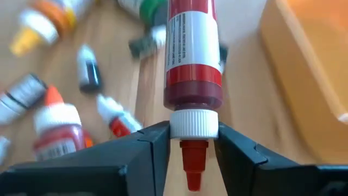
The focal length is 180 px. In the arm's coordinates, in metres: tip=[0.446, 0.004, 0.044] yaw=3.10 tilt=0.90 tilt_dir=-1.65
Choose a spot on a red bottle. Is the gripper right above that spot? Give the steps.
Red bottle: pixel (193, 54)
Spot straight below the gripper: (194, 128)
Error right in the picture ≈ -0.003 m
Error up in the picture ≈ 0.031 m
Picture right, in the arm's axes = (cos(yaw), sin(yaw)) = (cos(3.10), sin(3.10)) = (-0.999, 0.042)
Picture up, in the arm's axes = (-sin(yaw), cos(yaw)) = (-0.042, -0.999)
Move = error right × picture right + error up × picture up = -0.003 × (-0.999, 0.042) + 0.031 × (-0.042, -0.999) = (0.002, -0.031) m
Target = tip + move = (0.446, 0.004) + (0.002, -0.031) = (0.448, -0.027) m
Distance to move = √(0.002² + (-0.031)²) = 0.031 m
Lined up (within 0.02 m)? 0.031 ≥ 0.02, so no
